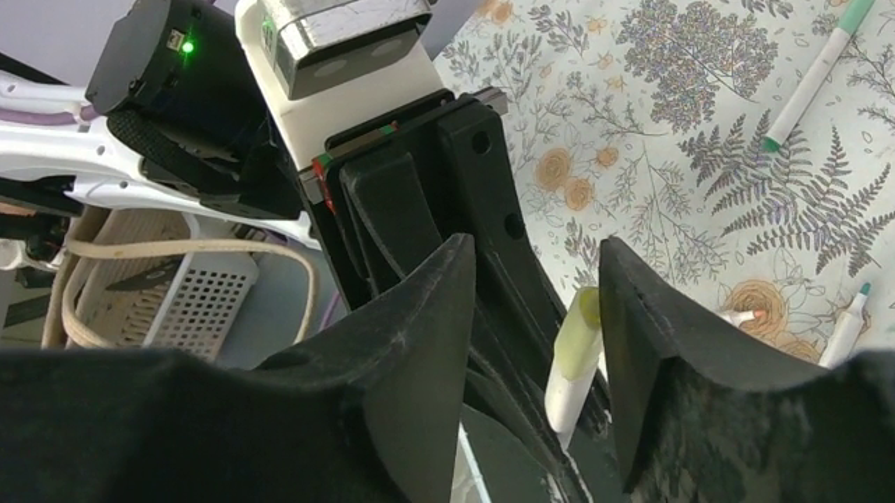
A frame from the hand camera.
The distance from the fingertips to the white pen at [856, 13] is 35.0 centimetres.
